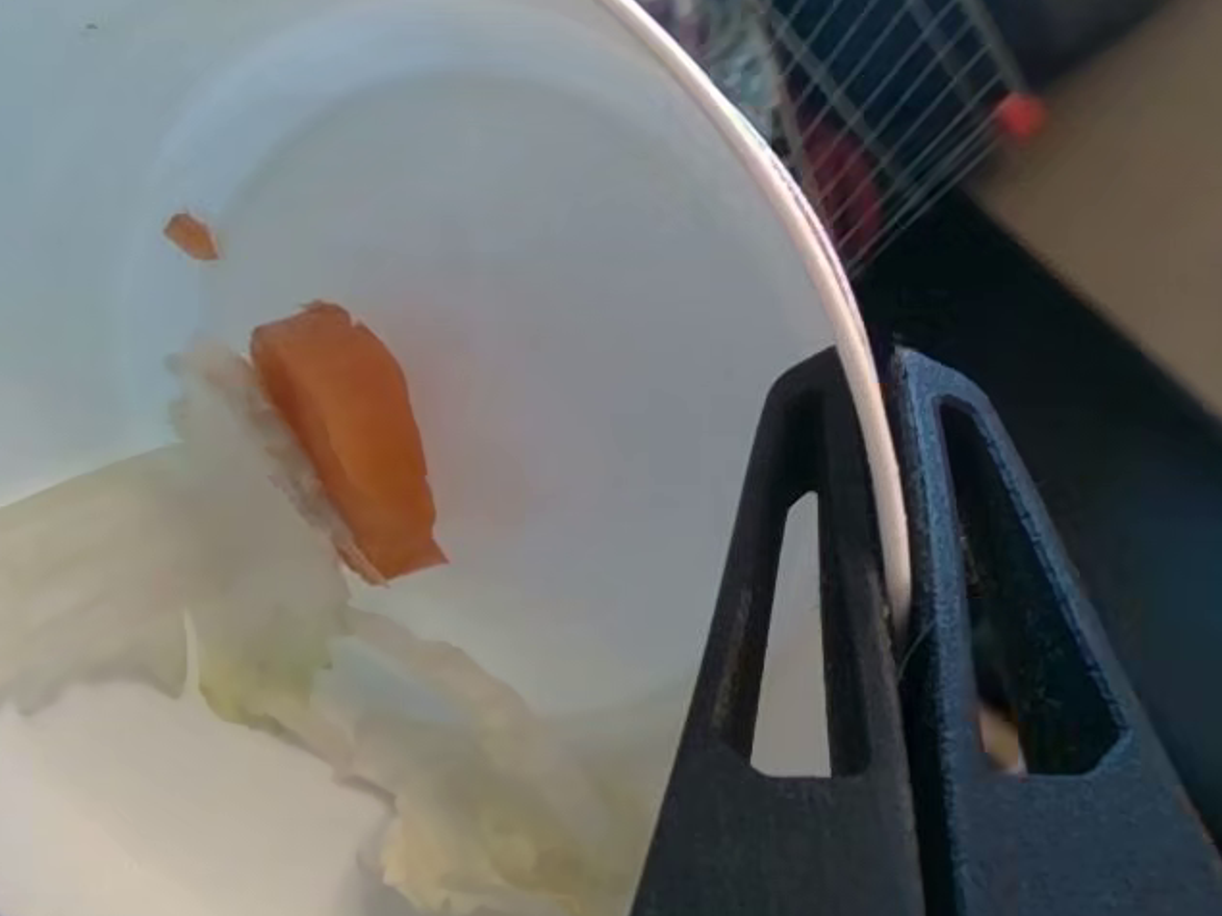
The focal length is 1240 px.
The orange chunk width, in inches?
0.5 inches
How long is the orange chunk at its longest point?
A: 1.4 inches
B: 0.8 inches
A
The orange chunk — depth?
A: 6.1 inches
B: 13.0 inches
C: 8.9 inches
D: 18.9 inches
A
